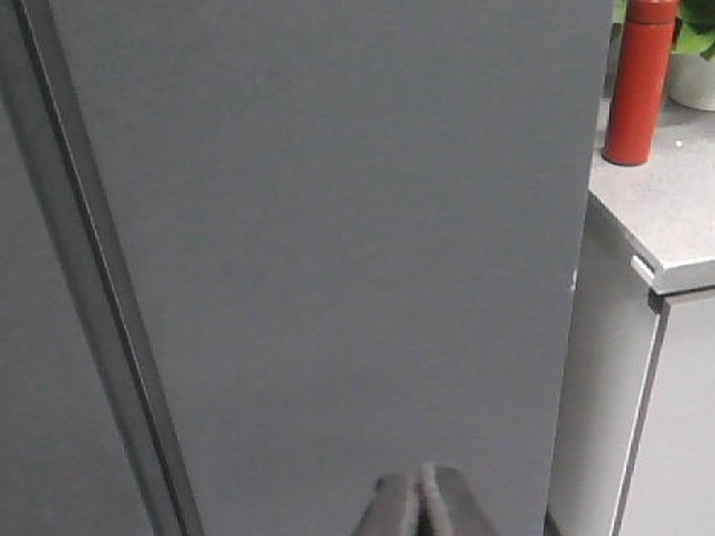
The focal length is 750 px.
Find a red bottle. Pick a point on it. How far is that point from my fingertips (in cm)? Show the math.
Where the fingertips would meet: pixel (425, 516), depth ~ 11.7 cm
Red bottle: pixel (651, 11), depth ~ 90.6 cm
Forward = object depth - fingertip depth = 90.6 - 11.7 = 78.9 cm
Right of the fingertips ~ 27.6 cm
Down from the fingertips ~ -39.4 cm
Total distance = sqrt(forward**2 + right**2 + down**2) = sqrt(78.9**2 + 27.6**2 + (-39.4)**2) = 92.4 cm
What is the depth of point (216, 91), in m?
0.596
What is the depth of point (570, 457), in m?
1.288
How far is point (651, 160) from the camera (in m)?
1.055
